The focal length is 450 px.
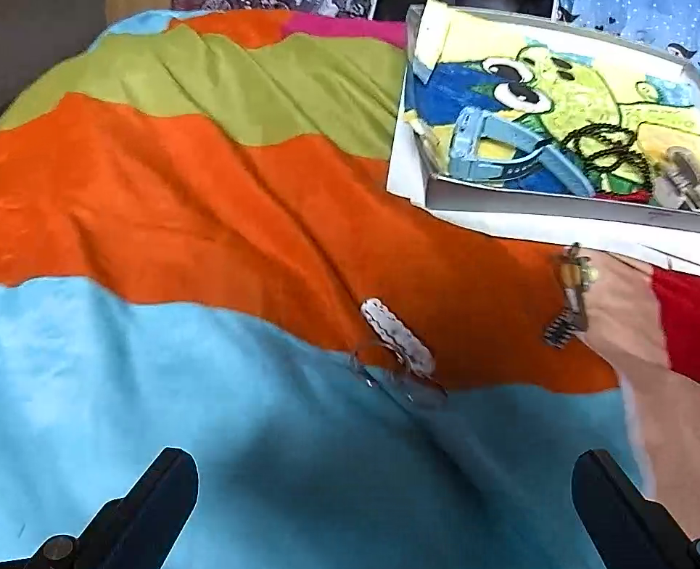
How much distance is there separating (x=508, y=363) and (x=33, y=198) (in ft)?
1.056

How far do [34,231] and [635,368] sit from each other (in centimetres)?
38.0

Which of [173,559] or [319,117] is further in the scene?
[319,117]

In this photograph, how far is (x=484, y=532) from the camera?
0.151 metres

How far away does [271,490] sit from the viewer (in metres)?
0.151

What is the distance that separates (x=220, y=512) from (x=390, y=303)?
14.2 cm

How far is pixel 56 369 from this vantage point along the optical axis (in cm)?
17.5

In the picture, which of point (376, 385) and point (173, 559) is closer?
point (173, 559)

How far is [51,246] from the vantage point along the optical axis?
0.715 ft

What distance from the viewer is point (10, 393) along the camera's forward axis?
6.58 inches

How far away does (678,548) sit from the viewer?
0.053m

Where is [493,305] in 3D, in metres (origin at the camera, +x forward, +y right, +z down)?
(0.242, 0.081, 0.011)

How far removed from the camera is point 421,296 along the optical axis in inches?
9.61

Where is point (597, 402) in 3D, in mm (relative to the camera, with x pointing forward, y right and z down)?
(201, 129, 60)

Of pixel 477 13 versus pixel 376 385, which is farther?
pixel 477 13

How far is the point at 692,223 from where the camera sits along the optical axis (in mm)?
277

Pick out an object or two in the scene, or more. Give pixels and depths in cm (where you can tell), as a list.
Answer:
- striped bedspread [125,199]: 25.1 cm
- beaded pendant [572,300]: 27.6 cm
- dark beaded string [614,155]
- blue watch [495,155]: 30.4 cm
- white scalloped hair clip [397,333]: 22.9 cm
- shallow white tray [589,202]: 27.6 cm

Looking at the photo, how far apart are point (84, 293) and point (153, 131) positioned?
170 millimetres
